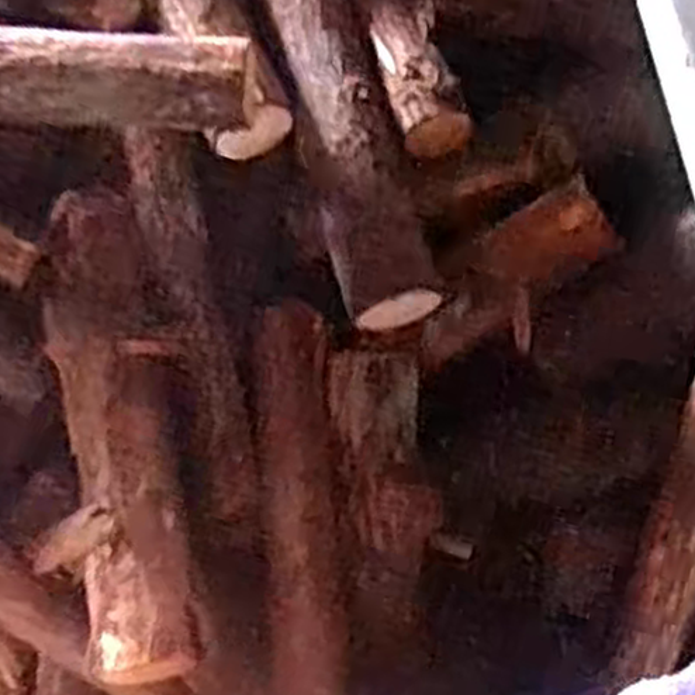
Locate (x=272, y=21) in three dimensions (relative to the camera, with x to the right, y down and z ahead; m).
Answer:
(-0.079, -0.351, 1.235)

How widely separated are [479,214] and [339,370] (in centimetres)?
24.1

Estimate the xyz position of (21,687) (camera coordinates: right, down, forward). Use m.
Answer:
(-0.359, 0.377, 1.228)

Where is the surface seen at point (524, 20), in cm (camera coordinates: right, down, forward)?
(19.3, -35.1, 120.5)

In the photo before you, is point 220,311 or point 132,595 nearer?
point 132,595

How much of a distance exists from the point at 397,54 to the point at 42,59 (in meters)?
0.362

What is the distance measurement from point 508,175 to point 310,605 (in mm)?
521

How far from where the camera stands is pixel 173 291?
45.99 inches

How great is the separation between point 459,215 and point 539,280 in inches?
4.82

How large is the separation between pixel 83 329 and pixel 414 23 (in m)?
0.480

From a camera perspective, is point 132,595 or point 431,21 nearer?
point 132,595

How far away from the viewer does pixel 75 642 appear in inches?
42.43

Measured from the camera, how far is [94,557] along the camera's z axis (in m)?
1.022

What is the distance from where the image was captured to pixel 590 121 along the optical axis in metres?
1.225

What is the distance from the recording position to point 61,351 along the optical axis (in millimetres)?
1128

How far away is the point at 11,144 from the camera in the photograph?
3.756 feet

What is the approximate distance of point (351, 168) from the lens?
1.170 meters

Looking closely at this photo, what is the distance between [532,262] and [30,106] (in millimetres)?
551

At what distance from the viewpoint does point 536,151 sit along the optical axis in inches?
48.05

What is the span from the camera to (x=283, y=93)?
123.3 cm
